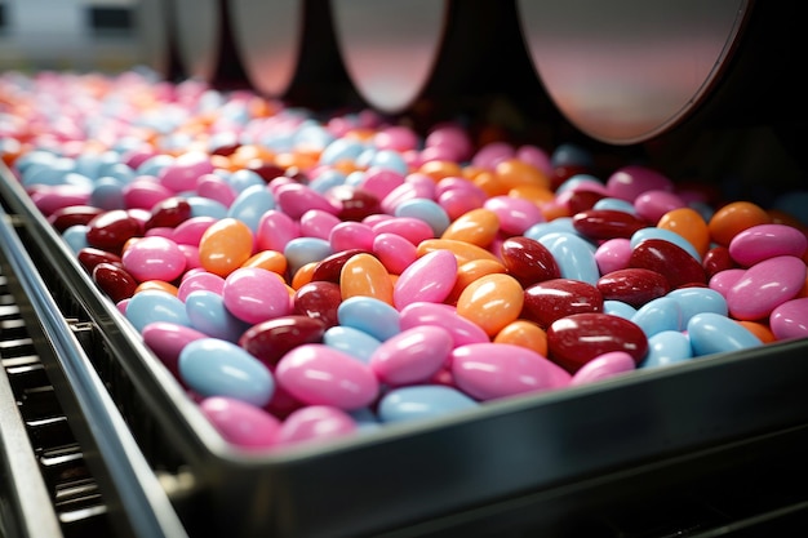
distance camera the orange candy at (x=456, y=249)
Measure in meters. ~0.267 meters
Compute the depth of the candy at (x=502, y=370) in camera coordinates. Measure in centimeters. ~20.1 centimeters
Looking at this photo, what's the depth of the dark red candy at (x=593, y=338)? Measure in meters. ~0.215 meters
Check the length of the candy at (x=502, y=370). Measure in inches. ~0.8 inches
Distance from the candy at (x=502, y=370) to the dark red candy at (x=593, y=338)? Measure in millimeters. ~23 millimeters
